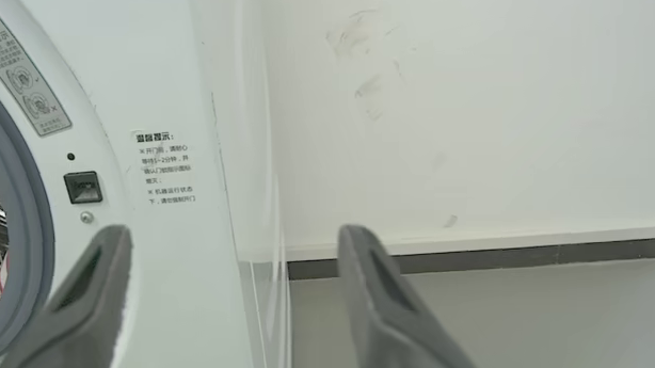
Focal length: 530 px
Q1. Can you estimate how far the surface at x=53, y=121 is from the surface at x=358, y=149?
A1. 69.8 cm

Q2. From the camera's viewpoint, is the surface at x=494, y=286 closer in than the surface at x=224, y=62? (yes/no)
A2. no

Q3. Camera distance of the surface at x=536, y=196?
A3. 100.7 cm

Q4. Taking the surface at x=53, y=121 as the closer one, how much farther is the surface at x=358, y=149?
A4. 65.9 cm

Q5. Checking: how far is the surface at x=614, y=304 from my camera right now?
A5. 95.3 cm

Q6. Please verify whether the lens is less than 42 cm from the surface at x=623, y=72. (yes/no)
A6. no

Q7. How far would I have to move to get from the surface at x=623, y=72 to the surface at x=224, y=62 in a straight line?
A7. 79.4 cm

